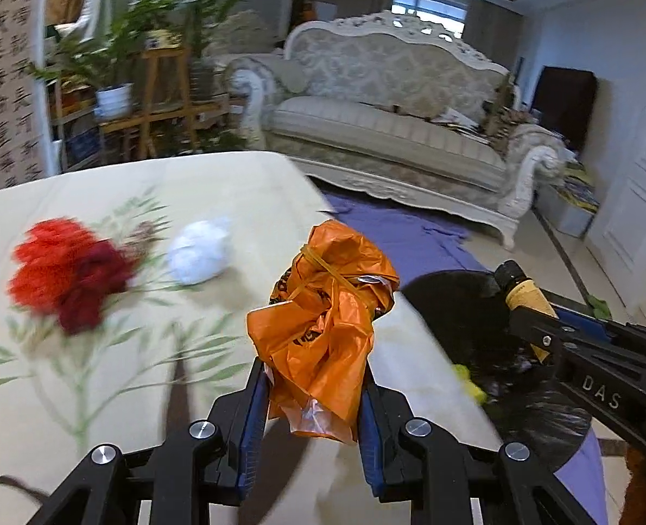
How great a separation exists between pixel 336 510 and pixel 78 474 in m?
0.112

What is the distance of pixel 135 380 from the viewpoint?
15.2 centimetres

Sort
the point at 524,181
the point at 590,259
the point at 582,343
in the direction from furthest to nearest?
1. the point at 590,259
2. the point at 524,181
3. the point at 582,343

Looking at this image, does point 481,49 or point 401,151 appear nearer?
point 401,151

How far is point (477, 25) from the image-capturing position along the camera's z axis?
3.984 meters

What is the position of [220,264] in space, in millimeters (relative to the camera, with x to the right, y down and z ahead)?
(-69, 1, 218)

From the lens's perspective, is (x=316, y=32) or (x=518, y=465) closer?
(x=518, y=465)

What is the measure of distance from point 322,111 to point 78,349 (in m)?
1.662

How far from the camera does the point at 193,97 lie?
128.7 centimetres

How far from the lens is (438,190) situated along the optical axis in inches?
65.20

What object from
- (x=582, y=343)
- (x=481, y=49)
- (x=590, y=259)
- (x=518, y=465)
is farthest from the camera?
(x=481, y=49)

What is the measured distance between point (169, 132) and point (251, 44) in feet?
8.209

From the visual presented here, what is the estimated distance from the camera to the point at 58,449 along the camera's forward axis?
0.350ft

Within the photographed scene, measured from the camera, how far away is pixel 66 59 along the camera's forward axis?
0.846 m

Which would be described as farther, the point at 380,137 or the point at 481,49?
the point at 481,49

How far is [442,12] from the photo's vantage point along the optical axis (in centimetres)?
422.4

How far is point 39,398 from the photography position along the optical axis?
0.124 meters

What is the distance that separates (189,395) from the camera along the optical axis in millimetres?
154

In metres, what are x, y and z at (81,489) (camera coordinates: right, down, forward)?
(-0.053, 0.049, 0.045)

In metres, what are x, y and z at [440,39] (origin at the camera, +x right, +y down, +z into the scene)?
(0.842, -1.589, 1.868)

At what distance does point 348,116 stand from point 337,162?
255 millimetres

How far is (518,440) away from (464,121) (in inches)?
77.92

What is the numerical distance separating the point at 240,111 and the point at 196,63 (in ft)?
1.654
